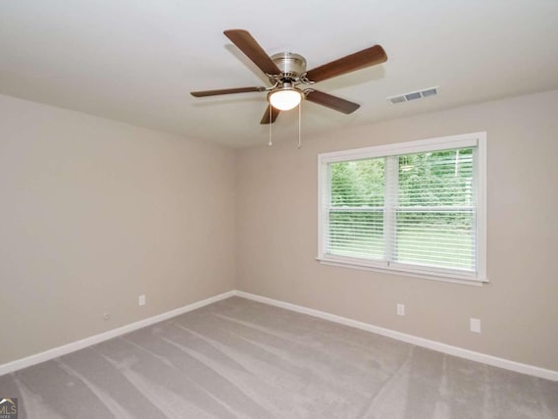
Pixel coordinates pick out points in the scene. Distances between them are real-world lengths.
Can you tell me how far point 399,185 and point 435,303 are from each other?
4.34 feet

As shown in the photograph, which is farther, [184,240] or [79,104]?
[184,240]

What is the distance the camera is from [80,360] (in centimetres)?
273

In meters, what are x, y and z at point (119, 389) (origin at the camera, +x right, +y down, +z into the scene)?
(-1.30, 1.46, 2.31)

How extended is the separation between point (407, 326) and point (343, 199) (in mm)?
1640

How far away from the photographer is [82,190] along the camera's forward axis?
9.92 ft

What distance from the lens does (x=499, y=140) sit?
2.79m

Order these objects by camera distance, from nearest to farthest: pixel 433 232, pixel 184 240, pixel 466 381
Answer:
pixel 466 381 → pixel 433 232 → pixel 184 240

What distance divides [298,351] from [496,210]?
2358 mm

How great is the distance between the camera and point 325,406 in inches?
85.7

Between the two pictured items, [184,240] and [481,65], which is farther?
[184,240]

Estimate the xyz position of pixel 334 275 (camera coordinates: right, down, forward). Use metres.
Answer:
(0.73, 0.86, 3.82)

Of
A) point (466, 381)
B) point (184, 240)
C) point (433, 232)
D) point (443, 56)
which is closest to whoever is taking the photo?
point (443, 56)

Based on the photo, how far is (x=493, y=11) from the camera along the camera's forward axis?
1563 mm

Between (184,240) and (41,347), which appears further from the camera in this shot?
(184,240)

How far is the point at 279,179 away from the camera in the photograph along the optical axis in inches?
172

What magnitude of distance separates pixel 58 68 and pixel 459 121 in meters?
3.53

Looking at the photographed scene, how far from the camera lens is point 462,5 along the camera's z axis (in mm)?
1519

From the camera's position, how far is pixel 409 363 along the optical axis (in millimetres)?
2797

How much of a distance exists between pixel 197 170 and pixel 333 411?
336 centimetres

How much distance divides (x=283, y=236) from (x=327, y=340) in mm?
1579

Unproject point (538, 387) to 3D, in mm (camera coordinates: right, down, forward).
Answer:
(2130, 1457, 2464)

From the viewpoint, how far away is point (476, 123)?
2892mm
